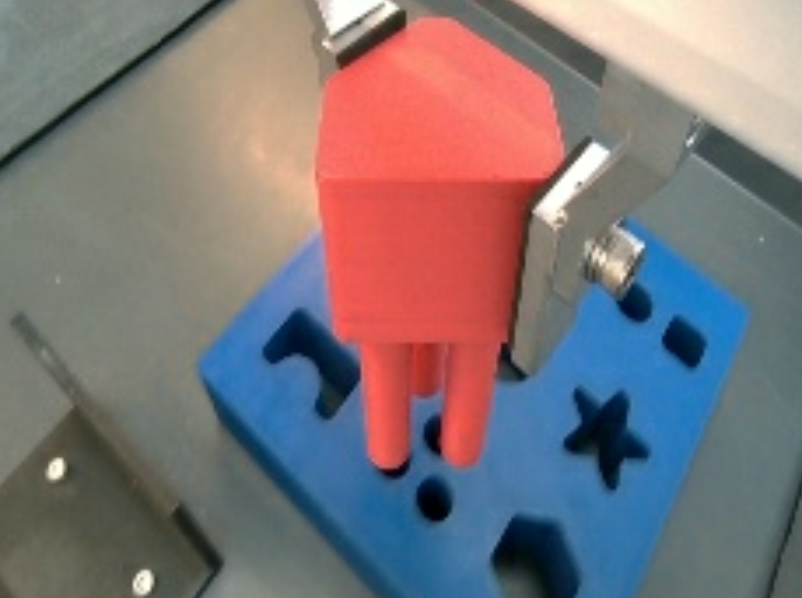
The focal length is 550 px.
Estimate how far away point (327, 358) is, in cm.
31.7
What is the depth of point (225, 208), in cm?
39.2
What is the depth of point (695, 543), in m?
0.318
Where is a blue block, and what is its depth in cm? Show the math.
Position in the image: (520, 571)
Opposite edges: (359, 568), (689, 266)
Apparent size = √((689 − 359)² + (568 − 266)²) = 447 px
True size ≈ 23.7 cm
Depth = focal length × true size ÷ apparent size = 550 × 23.7 ÷ 447 = 29.2 cm
